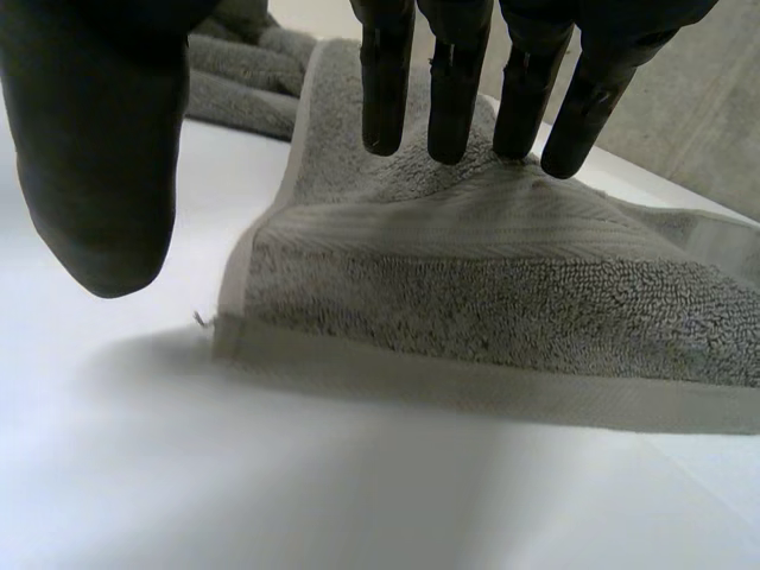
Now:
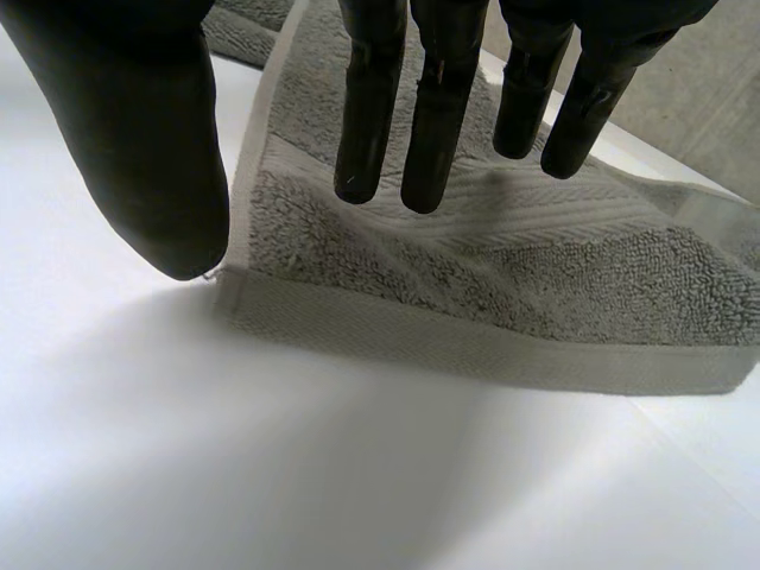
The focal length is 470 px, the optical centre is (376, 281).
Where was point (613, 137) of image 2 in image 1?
[601, 162]
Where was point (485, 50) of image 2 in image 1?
hidden
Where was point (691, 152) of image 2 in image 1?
[678, 169]
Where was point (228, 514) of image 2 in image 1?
out of view
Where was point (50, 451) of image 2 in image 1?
out of view
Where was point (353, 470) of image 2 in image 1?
out of view
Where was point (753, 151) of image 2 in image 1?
[738, 164]
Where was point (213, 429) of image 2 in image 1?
out of view
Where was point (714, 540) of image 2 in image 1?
out of view
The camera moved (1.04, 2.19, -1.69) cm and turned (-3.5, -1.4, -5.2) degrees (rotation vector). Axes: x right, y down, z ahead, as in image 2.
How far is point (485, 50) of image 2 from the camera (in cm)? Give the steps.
In image 1: hidden, so can't triangulate
Depth by eye ≈ 81.4 cm
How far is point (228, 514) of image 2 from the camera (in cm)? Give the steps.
In image 1: out of view, so can't triangulate
Depth by eye ≈ 9.6 cm
